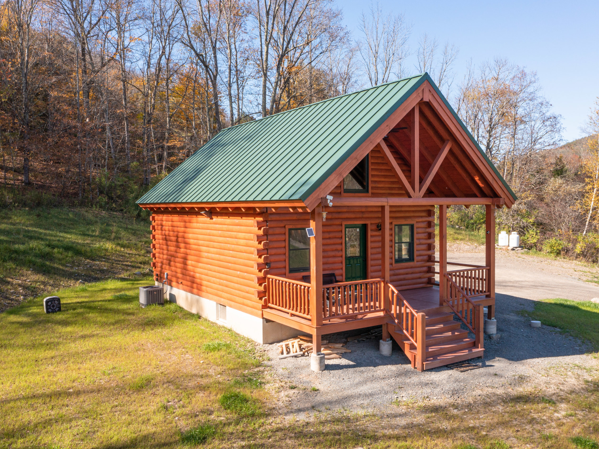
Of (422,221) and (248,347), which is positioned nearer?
(248,347)

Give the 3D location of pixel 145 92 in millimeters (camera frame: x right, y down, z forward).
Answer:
(-11867, -10213, 33600)

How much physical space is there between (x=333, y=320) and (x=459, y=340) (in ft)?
11.4

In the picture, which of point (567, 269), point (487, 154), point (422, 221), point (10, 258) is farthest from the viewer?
point (487, 154)

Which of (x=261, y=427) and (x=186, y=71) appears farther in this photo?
(x=186, y=71)

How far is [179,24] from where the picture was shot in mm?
32154

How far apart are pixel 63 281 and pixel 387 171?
13.7 m

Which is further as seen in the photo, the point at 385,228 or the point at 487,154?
the point at 487,154

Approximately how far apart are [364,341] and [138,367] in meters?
5.59

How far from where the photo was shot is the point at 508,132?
38.8m

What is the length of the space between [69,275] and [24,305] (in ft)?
11.1

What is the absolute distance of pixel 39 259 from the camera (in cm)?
1830

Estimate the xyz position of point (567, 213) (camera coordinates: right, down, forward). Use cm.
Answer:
(2086, -86, 3321)

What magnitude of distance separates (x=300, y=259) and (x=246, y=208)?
6.95 feet

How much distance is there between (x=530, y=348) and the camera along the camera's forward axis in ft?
37.2

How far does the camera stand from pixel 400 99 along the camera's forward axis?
32.9 ft

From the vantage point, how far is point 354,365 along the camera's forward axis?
988cm

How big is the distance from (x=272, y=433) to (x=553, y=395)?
5.69 meters

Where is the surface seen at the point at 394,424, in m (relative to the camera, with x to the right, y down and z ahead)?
(1.60, 3.37, 7.26)

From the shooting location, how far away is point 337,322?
969 centimetres

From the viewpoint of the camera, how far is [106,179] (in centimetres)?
2814

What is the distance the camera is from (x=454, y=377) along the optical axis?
923cm

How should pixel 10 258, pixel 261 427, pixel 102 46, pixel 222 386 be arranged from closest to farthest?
1. pixel 261 427
2. pixel 222 386
3. pixel 10 258
4. pixel 102 46
